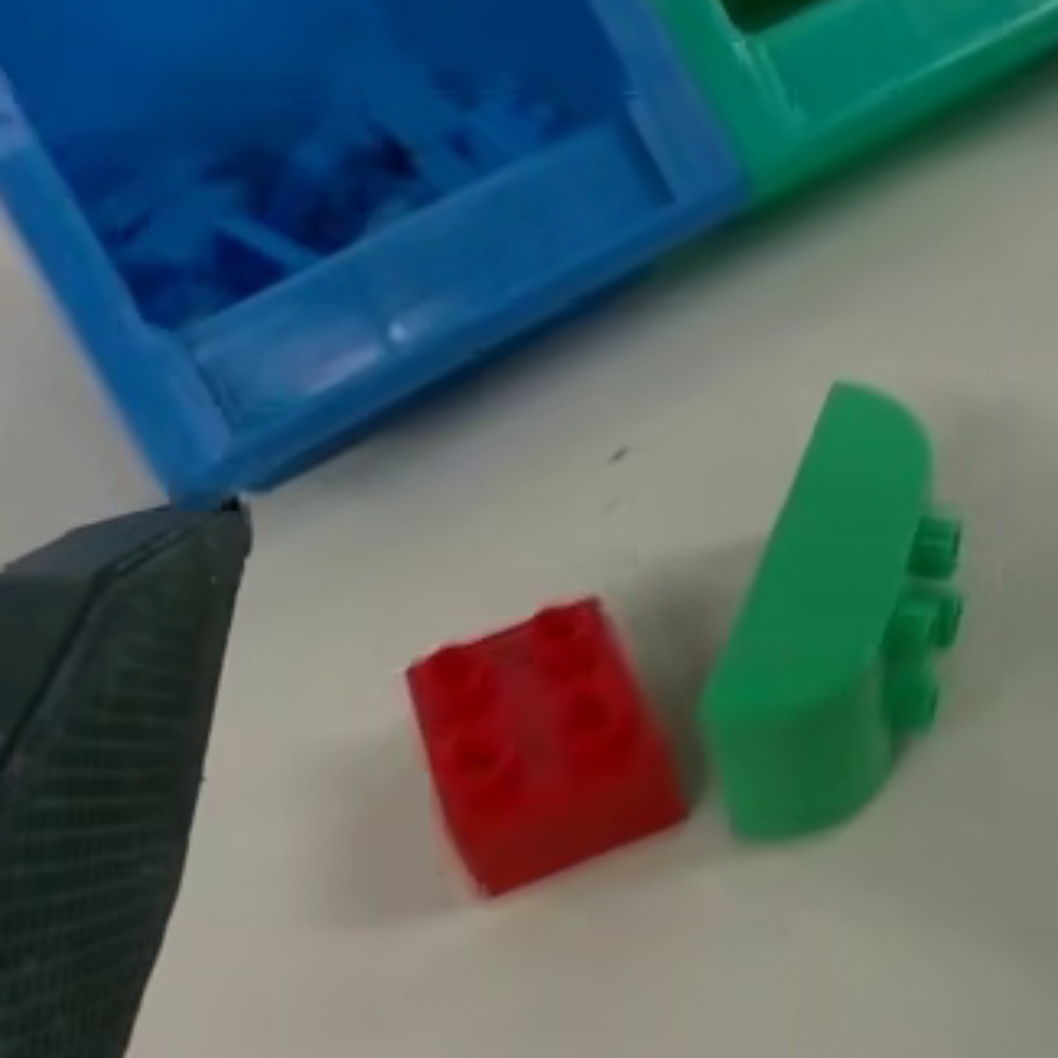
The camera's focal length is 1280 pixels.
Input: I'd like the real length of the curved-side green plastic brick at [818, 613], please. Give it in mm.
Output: Estimated 65 mm.
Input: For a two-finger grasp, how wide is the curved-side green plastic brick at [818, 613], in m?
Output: About 0.029 m, judging by the image.
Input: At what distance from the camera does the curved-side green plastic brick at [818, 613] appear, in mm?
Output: Around 176 mm.
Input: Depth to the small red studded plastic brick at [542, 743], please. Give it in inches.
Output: Somewhere near 7.2 in.
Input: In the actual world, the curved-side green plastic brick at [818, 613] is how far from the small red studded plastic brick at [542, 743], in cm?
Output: They're about 4.3 cm apart.
